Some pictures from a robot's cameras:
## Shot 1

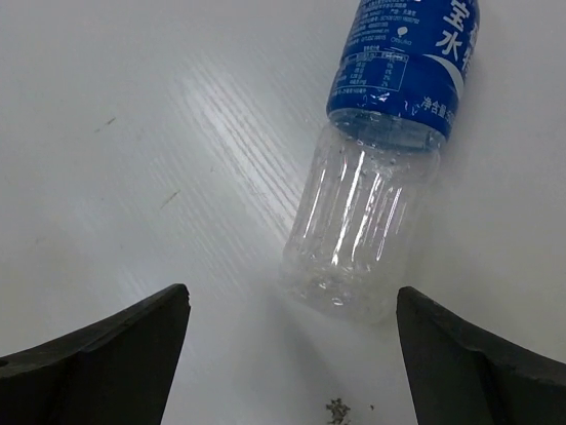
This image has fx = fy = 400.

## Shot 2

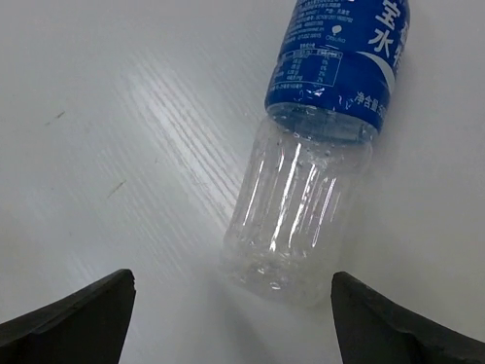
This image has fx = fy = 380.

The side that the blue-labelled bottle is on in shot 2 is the right.
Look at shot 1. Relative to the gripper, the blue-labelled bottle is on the right.
